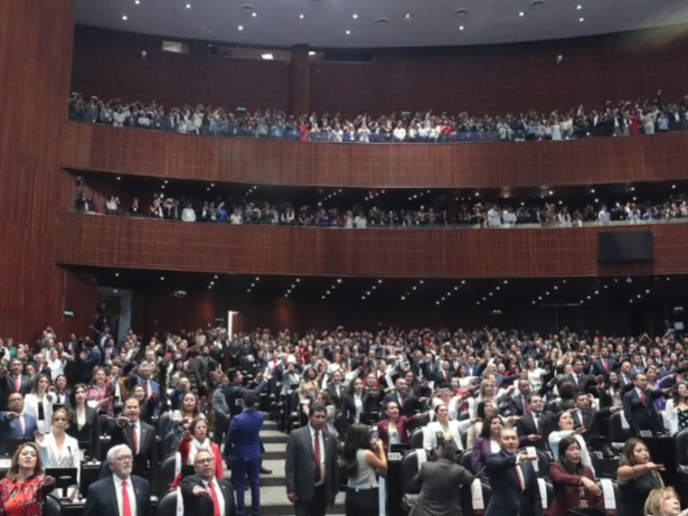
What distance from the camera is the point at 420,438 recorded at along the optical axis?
6.89m

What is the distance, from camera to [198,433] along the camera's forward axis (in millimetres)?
5608

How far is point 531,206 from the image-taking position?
21613 millimetres

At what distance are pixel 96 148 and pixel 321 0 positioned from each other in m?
7.82

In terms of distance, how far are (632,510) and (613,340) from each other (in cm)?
1240

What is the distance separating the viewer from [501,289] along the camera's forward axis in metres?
21.5

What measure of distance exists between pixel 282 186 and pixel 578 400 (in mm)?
13213

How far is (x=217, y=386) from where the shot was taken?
9.65 m

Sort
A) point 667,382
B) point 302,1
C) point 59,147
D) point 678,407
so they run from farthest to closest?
point 302,1, point 59,147, point 667,382, point 678,407

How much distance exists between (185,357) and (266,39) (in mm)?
13103

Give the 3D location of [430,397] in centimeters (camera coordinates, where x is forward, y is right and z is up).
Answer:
(898, 103, -174)

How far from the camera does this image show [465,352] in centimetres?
1526

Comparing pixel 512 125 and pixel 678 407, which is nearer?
pixel 678 407

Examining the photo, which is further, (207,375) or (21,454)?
(207,375)

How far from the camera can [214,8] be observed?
20784mm

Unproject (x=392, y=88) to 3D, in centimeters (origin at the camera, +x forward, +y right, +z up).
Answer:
(2376, 145, 548)

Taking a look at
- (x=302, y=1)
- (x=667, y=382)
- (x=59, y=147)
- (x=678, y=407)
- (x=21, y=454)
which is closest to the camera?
(x=21, y=454)

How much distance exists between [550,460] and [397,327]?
16461mm

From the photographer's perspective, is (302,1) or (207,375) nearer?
(207,375)

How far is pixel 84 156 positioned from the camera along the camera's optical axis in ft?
57.4

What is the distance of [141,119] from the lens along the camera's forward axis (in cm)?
1887

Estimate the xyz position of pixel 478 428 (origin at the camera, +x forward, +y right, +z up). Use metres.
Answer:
(6.65, 1.19, -1.56)

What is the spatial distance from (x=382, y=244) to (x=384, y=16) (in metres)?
7.15
